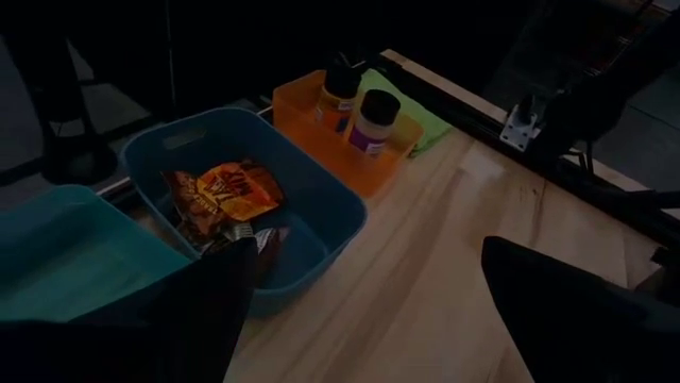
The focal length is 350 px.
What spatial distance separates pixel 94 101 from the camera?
168.7cm

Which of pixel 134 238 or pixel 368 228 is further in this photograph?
pixel 368 228

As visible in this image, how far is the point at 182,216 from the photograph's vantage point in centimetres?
30.7

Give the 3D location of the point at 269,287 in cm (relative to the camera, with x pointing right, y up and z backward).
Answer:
(-7.0, -8.9, -33.1)

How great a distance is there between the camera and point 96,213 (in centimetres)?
28.6

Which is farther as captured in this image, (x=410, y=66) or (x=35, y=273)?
(x=410, y=66)

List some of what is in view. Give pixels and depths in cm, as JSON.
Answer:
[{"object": "blue bin", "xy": [318, 207], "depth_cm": 37.0}]

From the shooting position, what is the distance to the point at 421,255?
414 millimetres

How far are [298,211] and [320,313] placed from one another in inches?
4.56

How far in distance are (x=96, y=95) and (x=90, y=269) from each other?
1.849m

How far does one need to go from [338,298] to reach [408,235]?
0.437 feet

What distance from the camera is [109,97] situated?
68.30 inches

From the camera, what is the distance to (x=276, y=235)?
34.0cm

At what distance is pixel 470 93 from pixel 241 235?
65.1 centimetres

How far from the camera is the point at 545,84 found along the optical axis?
9.141 feet

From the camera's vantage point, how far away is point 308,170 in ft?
1.188

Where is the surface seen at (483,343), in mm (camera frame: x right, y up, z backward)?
(148, -154, -356)

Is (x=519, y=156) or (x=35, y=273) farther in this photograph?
(x=519, y=156)
